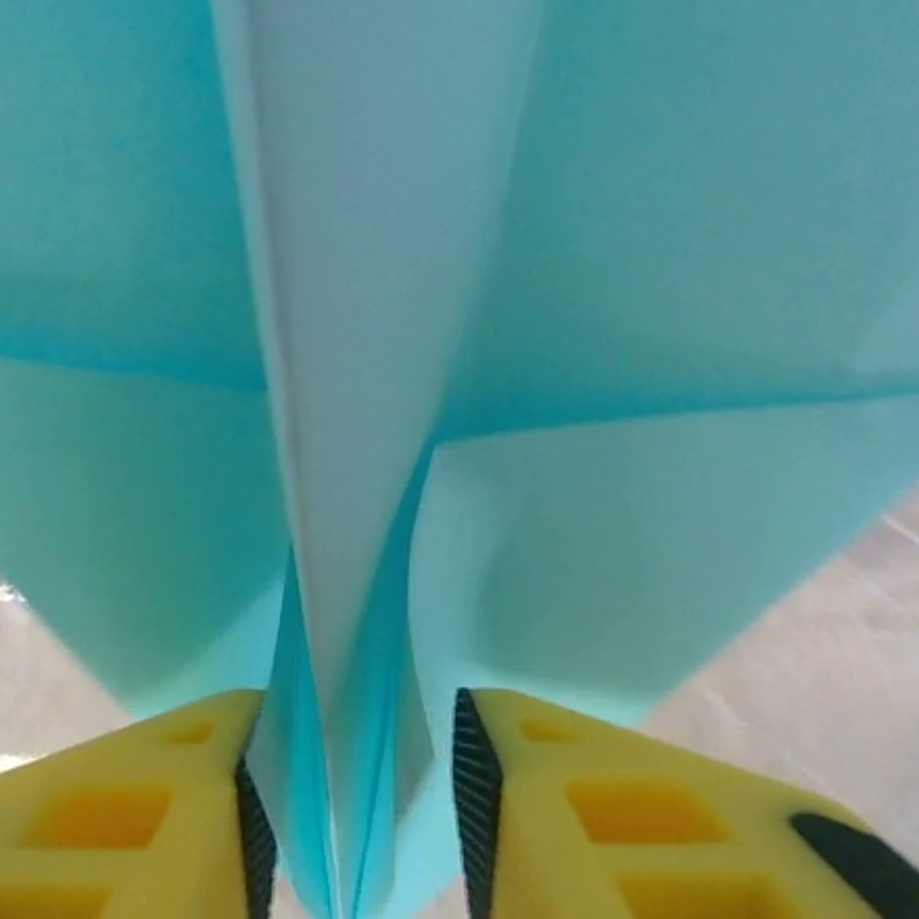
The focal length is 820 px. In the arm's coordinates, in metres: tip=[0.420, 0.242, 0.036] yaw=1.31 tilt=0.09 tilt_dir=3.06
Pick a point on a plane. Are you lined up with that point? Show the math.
Plane: pixel (385, 230)
Spot straight below the gripper: (367, 645)
Gap right in the picture: about 0.002 m
Gap up in the picture: about 0.053 m
Picture right, in the arm's axes = (cos(yaw), sin(yaw)) = (cos(1.31), sin(1.31)) = (0.258, 0.966)
Picture up, in the arm's axes = (-sin(yaw), cos(yaw)) = (-0.966, 0.258)
Move = gap right * picture right + gap up * picture up = 0.002 * (0.258, 0.966) + 0.053 * (-0.966, 0.258) = (-0.051, 0.016) m
New position = tip + move = (0.420, 0.242) + (-0.051, 0.016) = (0.369, 0.258) m
Distance to move = sqrt((-0.051)^2 + 0.016^2) = 0.053 m
Lined up (within 0.02 m)? 0.053 >= 0.02, so no
